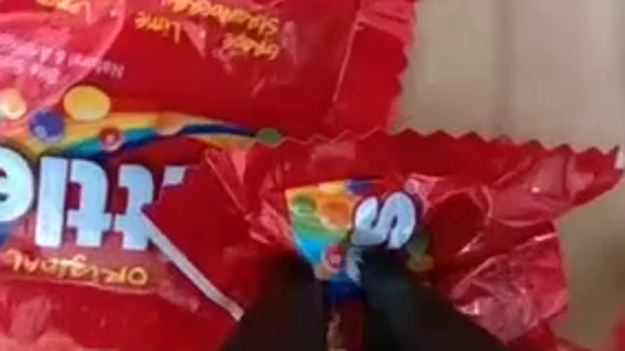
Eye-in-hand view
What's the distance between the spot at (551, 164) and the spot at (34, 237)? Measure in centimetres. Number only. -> 7.1
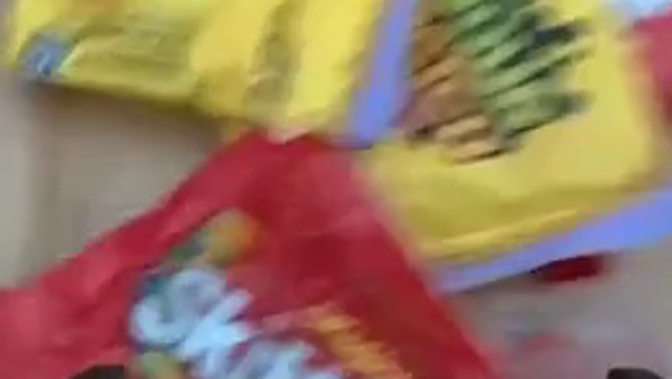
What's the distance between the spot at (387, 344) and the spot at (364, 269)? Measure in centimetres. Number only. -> 1.6
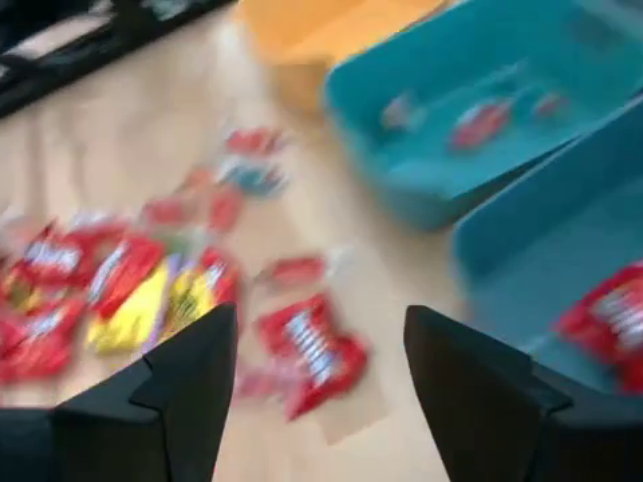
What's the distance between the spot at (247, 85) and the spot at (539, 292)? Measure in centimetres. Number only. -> 36.4
